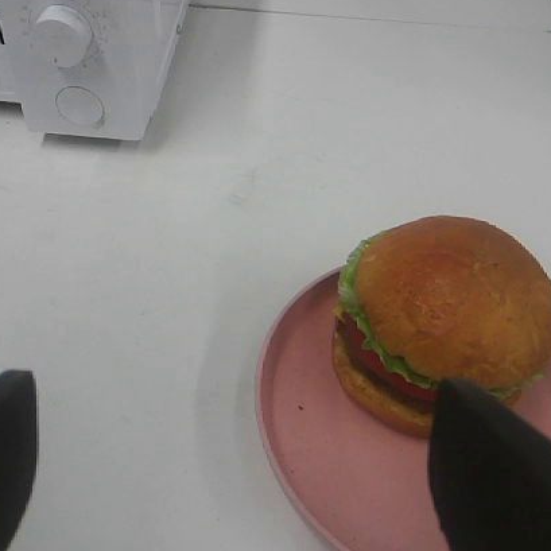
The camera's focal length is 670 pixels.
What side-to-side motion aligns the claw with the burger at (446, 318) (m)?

0.101 m to the right or so.

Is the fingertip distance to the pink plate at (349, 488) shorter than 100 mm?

No.

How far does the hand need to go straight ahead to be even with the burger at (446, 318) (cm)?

About 18.3 cm.

